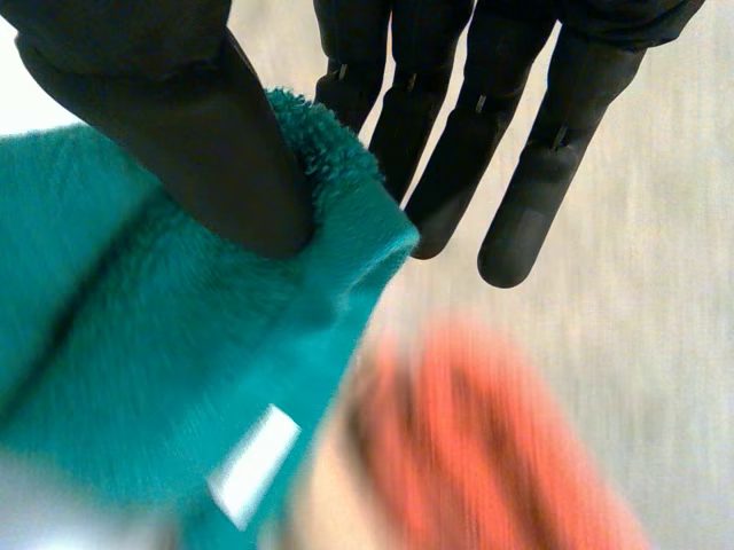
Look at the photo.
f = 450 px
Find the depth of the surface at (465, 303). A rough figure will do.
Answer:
56 centimetres
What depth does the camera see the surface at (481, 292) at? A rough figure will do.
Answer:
56 centimetres
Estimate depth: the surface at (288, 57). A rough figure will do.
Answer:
57 centimetres
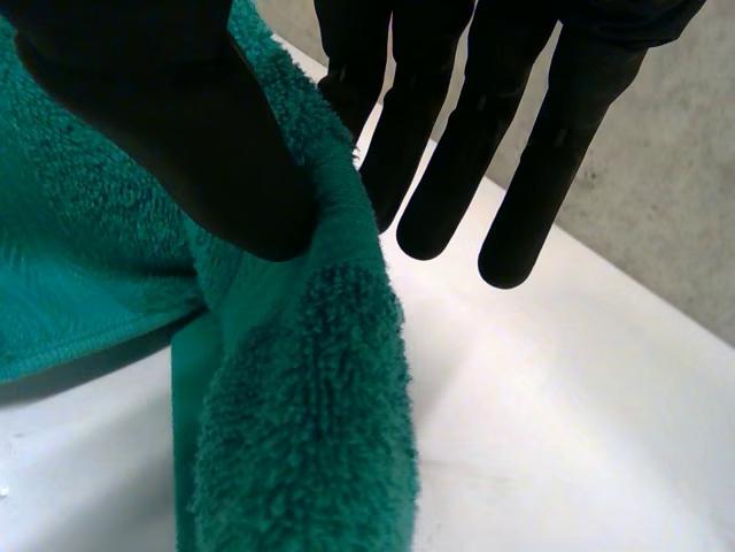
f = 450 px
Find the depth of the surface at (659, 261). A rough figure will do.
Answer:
57 centimetres
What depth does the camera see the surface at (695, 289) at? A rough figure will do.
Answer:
56 centimetres
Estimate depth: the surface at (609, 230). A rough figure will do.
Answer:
59 centimetres
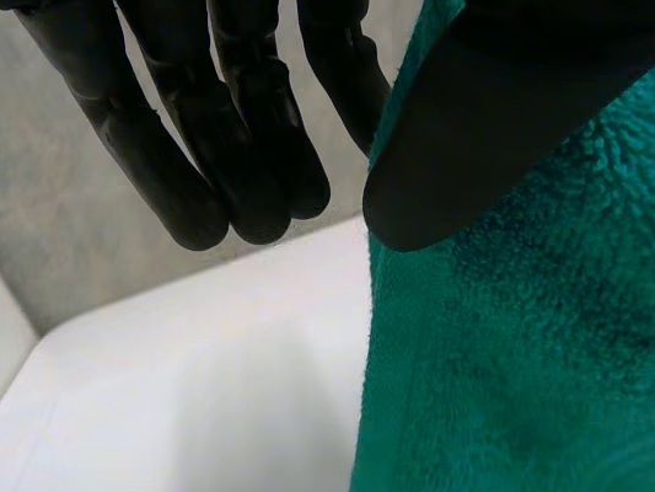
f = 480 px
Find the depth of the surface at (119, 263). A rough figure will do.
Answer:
55 centimetres
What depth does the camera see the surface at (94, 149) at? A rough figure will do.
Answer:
50 centimetres
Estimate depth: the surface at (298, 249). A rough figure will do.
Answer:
55 centimetres
